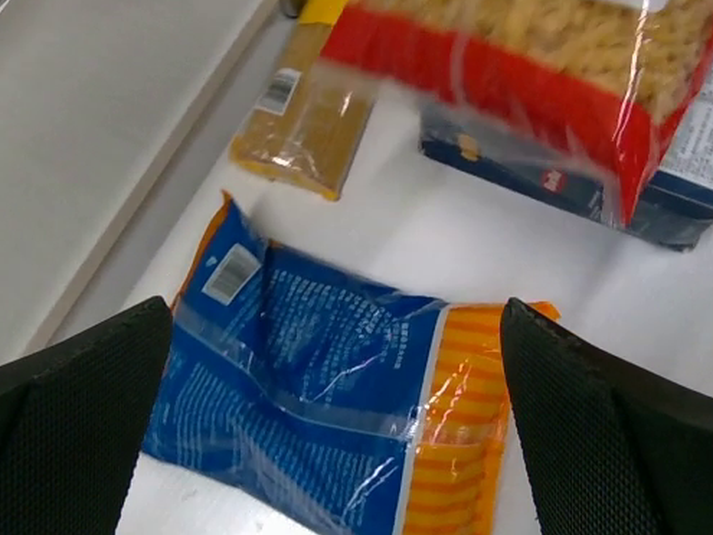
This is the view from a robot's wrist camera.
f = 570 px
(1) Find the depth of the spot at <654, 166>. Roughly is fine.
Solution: 0.16 m
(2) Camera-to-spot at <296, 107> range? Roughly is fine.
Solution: 0.42 m
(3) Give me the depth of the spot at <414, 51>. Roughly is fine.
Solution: 0.21 m
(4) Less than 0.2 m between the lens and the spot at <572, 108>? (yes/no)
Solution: Yes
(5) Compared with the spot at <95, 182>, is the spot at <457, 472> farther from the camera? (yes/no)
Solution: No
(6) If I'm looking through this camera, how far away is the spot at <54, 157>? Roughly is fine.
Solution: 0.39 m
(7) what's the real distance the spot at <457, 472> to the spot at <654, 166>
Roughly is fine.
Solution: 0.21 m
